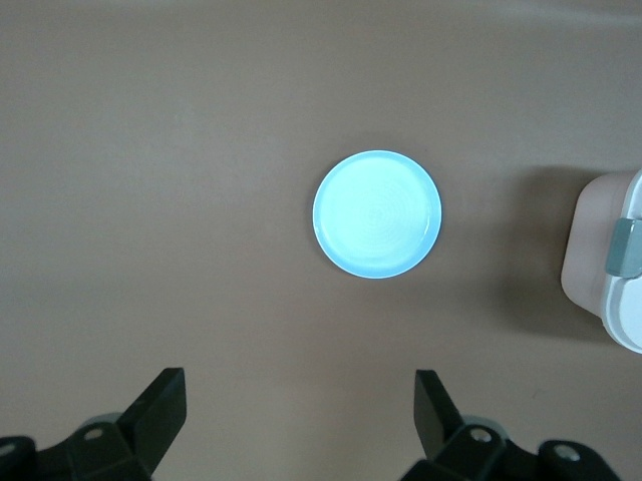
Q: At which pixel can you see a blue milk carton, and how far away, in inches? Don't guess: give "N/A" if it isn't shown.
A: N/A
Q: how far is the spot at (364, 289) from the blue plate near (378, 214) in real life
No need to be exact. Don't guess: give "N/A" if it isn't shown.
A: Around 5 inches
